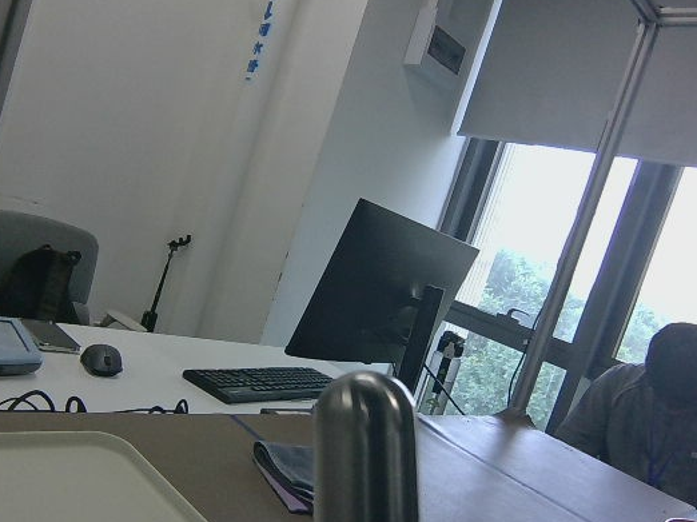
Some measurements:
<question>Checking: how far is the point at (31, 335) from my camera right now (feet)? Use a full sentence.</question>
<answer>Along the camera's viewing axis, the point at (31, 335) is 3.9 ft out.</answer>
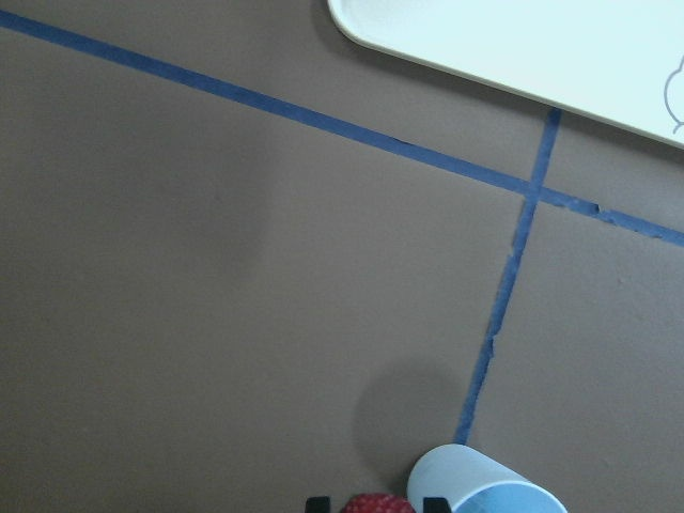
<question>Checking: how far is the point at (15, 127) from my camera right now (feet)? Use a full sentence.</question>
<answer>Along the camera's viewing axis, the point at (15, 127) is 1.0 ft out.</answer>
